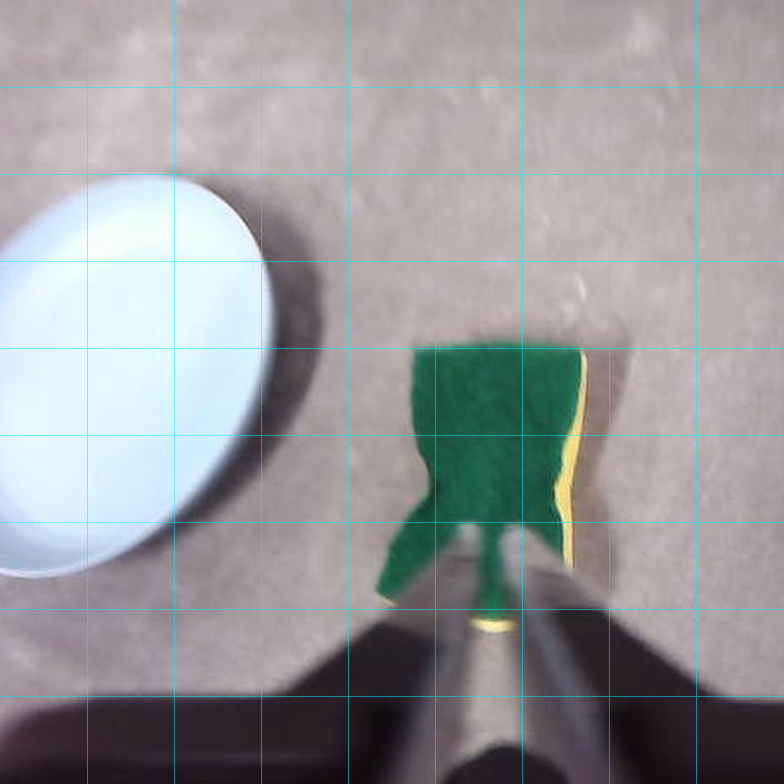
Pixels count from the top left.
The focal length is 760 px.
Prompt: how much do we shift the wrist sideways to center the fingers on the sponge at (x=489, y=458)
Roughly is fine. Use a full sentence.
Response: The sideways correction needed to align the end effector with the sponge at (x=489, y=458) is 1 millimetre to the left.

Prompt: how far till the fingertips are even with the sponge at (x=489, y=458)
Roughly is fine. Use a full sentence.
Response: Along where the gripper points, the separation between its tips and the sponge at (x=489, y=458) is 133 millimetres.

